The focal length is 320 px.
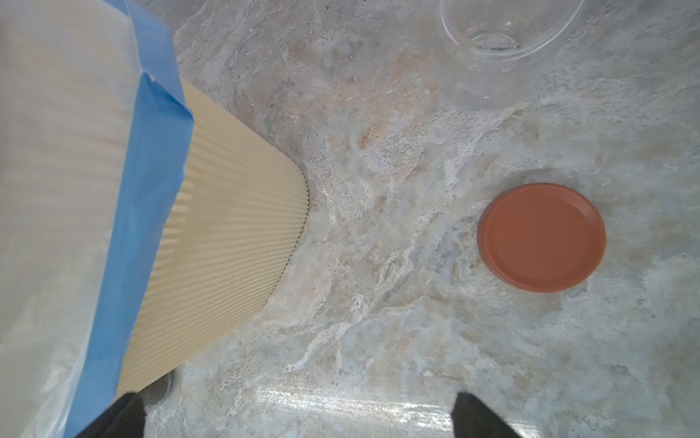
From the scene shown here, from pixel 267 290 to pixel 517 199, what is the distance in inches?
9.69

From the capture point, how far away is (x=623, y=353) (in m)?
0.286

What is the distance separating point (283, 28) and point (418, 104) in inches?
7.07

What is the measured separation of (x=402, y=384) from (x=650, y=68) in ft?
1.039

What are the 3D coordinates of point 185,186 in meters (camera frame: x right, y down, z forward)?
(-0.083, -0.015, 0.151)

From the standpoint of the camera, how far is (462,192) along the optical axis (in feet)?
1.042

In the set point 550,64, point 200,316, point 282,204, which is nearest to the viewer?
point 200,316

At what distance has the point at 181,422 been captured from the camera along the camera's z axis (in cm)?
37.8

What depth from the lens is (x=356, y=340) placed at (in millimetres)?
332

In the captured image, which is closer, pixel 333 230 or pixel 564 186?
pixel 564 186

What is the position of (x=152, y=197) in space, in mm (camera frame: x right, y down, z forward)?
(-79, -8, 118)

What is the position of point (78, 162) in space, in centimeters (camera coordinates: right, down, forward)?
(-8.7, -1.7, 9.2)

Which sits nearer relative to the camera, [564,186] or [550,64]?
[564,186]

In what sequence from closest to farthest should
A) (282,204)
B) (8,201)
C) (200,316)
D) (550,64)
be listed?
(8,201), (200,316), (282,204), (550,64)

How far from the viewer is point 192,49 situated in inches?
15.89

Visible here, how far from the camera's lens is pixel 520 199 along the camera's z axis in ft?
0.947

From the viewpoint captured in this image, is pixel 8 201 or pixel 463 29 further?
pixel 463 29

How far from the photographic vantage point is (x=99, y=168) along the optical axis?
0.327ft

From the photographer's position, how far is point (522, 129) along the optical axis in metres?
0.309

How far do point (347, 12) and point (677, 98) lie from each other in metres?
0.284

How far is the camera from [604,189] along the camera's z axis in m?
0.295

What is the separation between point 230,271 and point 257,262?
0.046m

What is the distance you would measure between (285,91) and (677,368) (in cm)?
40.5
